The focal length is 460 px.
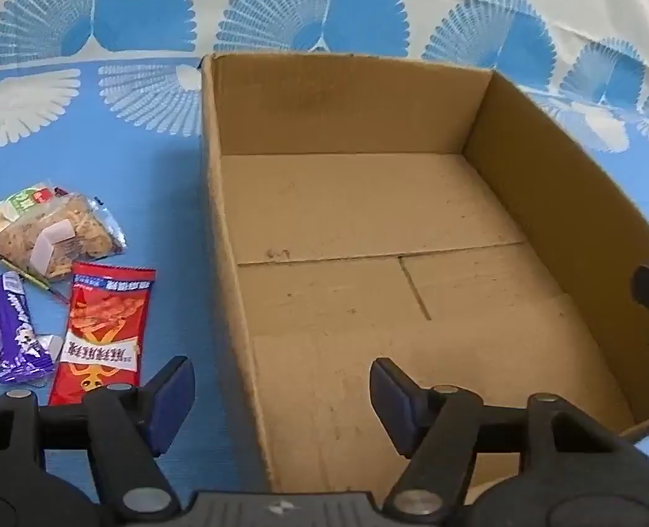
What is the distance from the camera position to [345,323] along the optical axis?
302 millimetres

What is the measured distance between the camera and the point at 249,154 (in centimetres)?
40.4

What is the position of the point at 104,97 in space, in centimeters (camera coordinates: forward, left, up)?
(48.4, 26.2, 20.1)

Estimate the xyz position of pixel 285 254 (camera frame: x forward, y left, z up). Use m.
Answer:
(0.333, 0.028, 0.007)

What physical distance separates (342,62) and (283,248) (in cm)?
16.4

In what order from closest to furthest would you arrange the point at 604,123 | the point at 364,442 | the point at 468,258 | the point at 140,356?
the point at 364,442 < the point at 140,356 < the point at 468,258 < the point at 604,123

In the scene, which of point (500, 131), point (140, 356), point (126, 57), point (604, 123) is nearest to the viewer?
point (140, 356)

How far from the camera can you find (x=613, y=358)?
29.8 cm

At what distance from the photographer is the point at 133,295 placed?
31.2 cm

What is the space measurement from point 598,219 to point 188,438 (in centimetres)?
32.8

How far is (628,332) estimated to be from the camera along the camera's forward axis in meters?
0.285

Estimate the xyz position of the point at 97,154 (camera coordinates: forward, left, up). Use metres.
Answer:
(0.419, 0.229, 0.112)

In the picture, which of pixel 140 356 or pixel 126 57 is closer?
pixel 140 356

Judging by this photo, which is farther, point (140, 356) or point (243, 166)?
point (243, 166)

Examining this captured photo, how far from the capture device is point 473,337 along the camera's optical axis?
1.013 ft

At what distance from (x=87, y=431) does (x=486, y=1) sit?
0.729 m

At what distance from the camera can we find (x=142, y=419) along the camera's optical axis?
0.090 meters

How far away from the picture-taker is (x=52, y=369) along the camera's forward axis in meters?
0.243

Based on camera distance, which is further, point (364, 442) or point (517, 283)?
point (517, 283)

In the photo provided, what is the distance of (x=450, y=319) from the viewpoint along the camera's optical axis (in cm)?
31.7

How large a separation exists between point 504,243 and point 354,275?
14.7 centimetres

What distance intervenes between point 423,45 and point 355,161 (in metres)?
0.315

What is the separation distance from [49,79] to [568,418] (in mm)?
614
